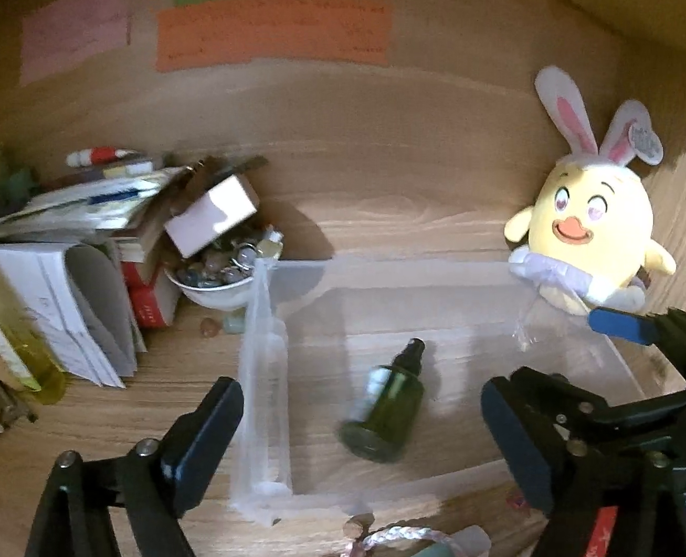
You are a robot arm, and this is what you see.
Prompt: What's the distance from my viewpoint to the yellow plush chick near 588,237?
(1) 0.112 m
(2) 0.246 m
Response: (2) 0.246 m

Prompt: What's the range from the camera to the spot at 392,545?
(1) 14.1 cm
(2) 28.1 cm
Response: (1) 14.1 cm

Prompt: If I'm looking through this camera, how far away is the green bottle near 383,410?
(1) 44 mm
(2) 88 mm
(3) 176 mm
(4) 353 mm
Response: (3) 176 mm

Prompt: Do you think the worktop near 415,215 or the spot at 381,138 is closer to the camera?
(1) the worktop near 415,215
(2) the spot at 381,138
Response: (2) the spot at 381,138

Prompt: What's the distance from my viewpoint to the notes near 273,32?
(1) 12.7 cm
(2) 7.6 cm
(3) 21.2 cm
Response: (3) 21.2 cm

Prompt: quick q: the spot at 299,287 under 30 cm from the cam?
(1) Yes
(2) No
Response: (1) Yes

